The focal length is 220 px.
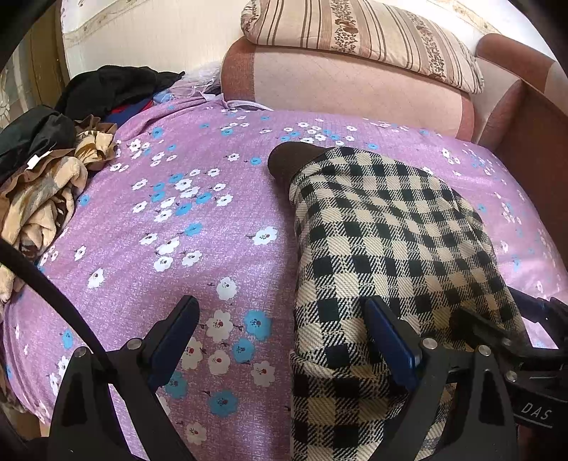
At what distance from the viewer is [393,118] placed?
483 mm

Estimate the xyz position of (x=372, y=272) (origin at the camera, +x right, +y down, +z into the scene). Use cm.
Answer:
(5.6, 2.2, 12.6)

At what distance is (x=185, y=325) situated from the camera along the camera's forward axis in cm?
9.3

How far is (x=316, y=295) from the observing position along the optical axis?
12.1cm

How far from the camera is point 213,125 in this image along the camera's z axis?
1.414ft

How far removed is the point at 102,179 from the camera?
0.318 m

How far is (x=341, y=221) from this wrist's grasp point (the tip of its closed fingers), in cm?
6.5

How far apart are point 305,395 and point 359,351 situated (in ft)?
0.122

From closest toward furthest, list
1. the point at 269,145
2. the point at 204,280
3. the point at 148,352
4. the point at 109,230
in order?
the point at 148,352, the point at 204,280, the point at 109,230, the point at 269,145

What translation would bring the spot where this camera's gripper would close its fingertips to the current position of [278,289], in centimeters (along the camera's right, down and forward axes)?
(-0.3, 1.3, 6.4)

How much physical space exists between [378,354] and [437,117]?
67.9 centimetres

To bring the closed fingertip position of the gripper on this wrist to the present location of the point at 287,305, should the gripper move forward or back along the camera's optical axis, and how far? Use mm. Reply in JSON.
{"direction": "forward", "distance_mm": 55}

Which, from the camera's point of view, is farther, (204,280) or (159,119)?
(159,119)

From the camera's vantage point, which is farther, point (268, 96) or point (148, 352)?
point (268, 96)

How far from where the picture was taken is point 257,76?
0.452 m

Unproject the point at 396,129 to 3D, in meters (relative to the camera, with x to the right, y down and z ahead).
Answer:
(0.293, -0.275, 0.456)

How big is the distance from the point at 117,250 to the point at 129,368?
9.25 inches

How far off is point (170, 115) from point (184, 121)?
0.043 metres

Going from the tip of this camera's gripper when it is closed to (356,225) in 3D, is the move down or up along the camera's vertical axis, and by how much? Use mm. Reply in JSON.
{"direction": "up", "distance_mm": 43}

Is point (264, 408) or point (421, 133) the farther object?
point (421, 133)

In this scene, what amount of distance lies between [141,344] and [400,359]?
0.339 ft

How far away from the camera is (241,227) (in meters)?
0.240

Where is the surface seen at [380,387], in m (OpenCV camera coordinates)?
(0.046, 0.071, 0.078)

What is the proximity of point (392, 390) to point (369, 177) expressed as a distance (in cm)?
18.2

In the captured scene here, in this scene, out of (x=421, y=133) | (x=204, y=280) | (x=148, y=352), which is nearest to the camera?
(x=148, y=352)

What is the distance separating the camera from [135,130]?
0.375m

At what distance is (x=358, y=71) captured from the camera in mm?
415
